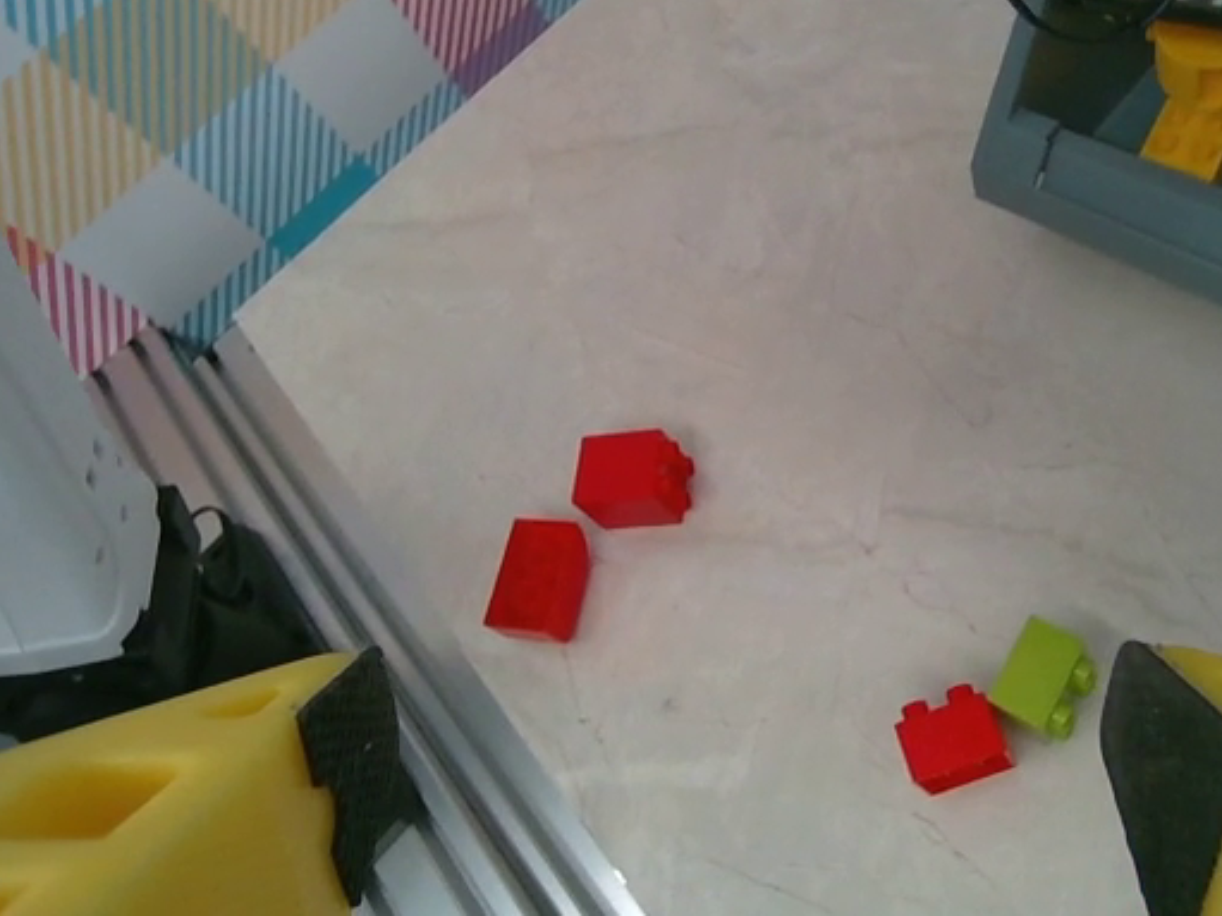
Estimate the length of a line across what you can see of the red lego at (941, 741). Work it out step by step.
Physical size ≈ 3.3 cm
Edges: (905, 755), (1001, 720)
Apparent size = √((1001 − 905)² + (755 − 720)²) = 102 px
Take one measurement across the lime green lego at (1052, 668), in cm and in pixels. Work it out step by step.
Physical size ≈ 3.3 cm
Edges: (1024, 726), (1071, 632)
Apparent size = √((1071 − 1024)² + (726 − 632)²) = 105 px
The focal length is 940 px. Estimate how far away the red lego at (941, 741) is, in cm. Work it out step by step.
Distance = focal length × physical size / apparent size = 940 × 3.3 / 102 = 30.4 cm
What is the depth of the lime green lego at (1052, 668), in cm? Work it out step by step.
Distance = focal length × physical size / apparent size = 940 × 3.3 / 105 = 29.5 cm
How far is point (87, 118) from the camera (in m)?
0.541
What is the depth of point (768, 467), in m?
0.408
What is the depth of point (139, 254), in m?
0.599
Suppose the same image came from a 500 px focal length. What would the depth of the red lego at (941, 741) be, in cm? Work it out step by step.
Distance = focal length × physical size / apparent size = 500 × 3.3 / 102 = 16.2 cm
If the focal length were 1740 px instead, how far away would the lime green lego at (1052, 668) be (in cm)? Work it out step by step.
Distance = focal length × physical size / apparent size = 1740 × 3.3 / 105 = 54.7 cm
